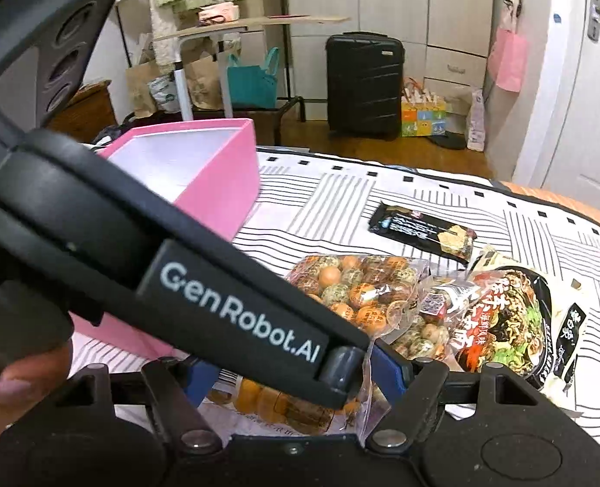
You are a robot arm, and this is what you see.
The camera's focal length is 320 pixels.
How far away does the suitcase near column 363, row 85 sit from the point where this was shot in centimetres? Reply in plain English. The z-distance from the camera to the suitcase near column 363, row 85 is 136.9 cm.
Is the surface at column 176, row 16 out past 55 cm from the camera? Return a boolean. True
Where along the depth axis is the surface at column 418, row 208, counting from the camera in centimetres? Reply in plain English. The camera is separated from the surface at column 418, row 208 by 40.2 cm.
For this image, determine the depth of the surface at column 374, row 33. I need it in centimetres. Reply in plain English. The surface at column 374, row 33 has a depth from the camera of 135.1 cm.
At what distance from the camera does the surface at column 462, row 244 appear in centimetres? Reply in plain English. The estimated depth of the surface at column 462, row 244 from the camera is 33.2 cm.
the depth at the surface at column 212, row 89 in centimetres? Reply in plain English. Looking through the camera, the surface at column 212, row 89 is about 140.3 cm away.
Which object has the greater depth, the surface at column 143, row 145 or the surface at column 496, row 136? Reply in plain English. Out of the surface at column 143, row 145 and the surface at column 496, row 136, the one further from the camera is the surface at column 496, row 136.
